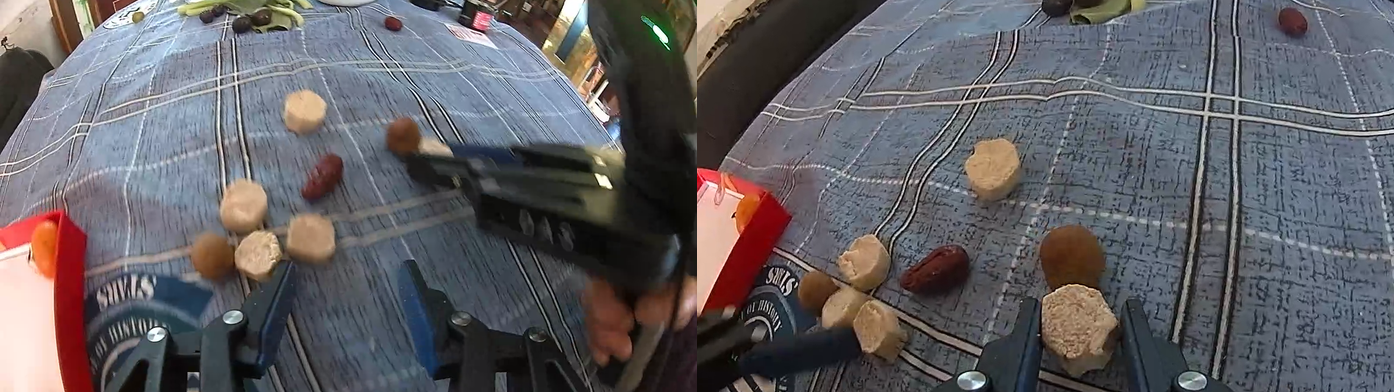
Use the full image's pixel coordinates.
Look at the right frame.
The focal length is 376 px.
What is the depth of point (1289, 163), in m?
0.150
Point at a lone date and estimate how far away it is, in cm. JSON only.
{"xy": [1291, 21], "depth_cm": 20.2}
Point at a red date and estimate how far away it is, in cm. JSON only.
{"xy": [937, 268], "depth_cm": 14.1}
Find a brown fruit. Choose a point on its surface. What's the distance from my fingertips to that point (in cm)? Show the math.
Where the fingertips would meet: at (1084, 316), depth ≈ 12.9 cm
Brown fruit: at (1072, 253), depth ≈ 12.8 cm
Ahead = object depth − fingertip depth = 12.8 − 12.9 = -0.1 cm
Right of the fingertips ≈ -0.4 cm
Down from the fingertips ≈ -2.3 cm
Straight-line distance = √(ahead² + right² + down²) = √((-0.1)² + (-0.4)² + (-2.3)²) = 2.3 cm
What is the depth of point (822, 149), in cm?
24.9
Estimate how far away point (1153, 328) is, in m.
0.124
